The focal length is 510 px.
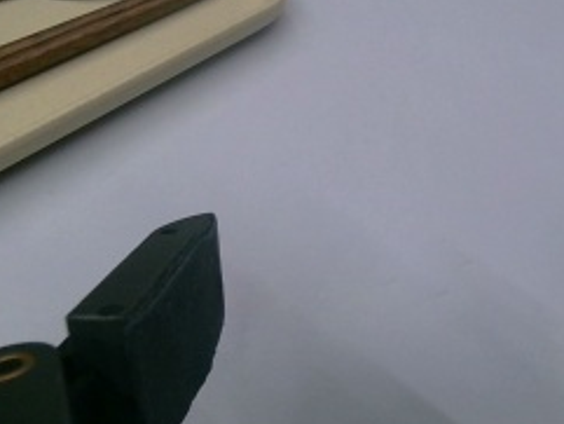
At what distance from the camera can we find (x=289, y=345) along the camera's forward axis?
0.432 ft

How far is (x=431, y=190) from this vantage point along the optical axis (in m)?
0.166

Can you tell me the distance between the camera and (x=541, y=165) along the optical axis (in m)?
0.178

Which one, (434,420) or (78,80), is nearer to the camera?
(434,420)

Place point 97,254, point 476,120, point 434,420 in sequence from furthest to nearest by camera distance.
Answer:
point 476,120
point 97,254
point 434,420

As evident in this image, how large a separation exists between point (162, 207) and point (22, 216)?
0.118 ft

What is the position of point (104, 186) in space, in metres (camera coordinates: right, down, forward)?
(-0.051, -0.008, 0.157)

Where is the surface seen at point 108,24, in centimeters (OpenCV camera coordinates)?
(-6.0, -6.6, 18.8)

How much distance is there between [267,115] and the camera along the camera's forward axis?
0.181 m

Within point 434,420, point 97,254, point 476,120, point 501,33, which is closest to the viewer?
point 434,420

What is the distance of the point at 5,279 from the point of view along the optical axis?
0.138m

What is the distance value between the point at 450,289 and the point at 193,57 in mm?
115

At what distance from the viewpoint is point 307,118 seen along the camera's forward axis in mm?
181

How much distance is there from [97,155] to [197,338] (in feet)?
0.312

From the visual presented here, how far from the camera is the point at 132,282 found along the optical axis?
0.075 m

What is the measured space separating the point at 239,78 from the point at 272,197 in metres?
0.056

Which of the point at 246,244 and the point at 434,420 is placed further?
the point at 246,244

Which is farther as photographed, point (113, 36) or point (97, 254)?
point (113, 36)

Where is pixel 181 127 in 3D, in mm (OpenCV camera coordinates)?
(-32, -28, 173)

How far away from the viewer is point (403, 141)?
179mm

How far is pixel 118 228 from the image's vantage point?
0.149 metres

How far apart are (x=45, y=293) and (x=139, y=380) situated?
0.078 metres
